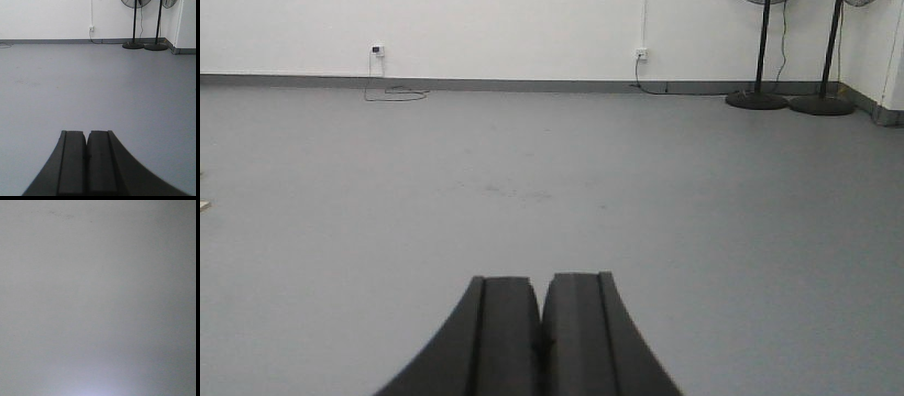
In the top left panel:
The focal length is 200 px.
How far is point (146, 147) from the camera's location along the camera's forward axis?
142.9cm

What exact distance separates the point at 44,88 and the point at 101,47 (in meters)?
1.879

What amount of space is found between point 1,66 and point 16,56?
1.688 ft

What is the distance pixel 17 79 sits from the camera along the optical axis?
8.223 ft

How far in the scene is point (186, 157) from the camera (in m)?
1.352

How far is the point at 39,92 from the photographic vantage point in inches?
86.23

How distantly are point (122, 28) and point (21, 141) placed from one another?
3126mm

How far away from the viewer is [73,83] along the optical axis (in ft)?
7.782

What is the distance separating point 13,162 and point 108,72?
173.4cm

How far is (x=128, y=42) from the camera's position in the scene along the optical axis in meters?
3.854

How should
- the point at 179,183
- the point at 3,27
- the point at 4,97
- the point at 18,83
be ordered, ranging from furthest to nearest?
1. the point at 3,27
2. the point at 18,83
3. the point at 4,97
4. the point at 179,183

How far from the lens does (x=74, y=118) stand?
1.740 m

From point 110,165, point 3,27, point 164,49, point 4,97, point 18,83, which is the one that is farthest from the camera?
point 3,27

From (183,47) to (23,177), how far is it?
10.048ft

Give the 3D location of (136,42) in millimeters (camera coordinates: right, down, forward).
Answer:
(726, -1047, 3859)

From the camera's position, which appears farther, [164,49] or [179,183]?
[164,49]

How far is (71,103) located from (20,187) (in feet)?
3.111

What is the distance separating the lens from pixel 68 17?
3.900 meters

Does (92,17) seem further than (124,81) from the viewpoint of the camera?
Yes

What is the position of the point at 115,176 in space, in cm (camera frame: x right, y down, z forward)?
(0.9, 3.9, 10.2)

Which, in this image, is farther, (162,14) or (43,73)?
(162,14)

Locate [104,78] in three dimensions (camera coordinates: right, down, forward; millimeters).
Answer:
(85, -234, 2481)

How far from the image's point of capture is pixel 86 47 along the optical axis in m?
3.796
